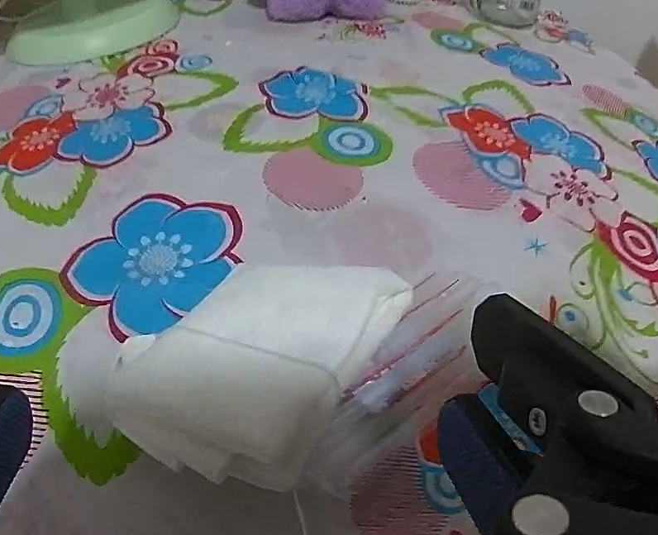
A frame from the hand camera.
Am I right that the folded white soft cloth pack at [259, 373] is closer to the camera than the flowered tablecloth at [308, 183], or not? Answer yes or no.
yes

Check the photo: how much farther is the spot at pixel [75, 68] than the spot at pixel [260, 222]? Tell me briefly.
11.5cm farther.

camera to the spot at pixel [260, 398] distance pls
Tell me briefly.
Somewhere near 13.2cm.

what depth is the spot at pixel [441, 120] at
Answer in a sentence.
I'd say 32.2cm.

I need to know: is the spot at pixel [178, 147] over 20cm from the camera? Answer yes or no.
yes

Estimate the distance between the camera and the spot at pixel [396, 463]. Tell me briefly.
Around 16.5cm.

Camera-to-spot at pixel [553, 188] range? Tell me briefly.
Maybe 28.3cm.

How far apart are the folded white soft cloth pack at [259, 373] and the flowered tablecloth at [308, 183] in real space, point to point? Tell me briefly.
About 14.5cm, straight-line.

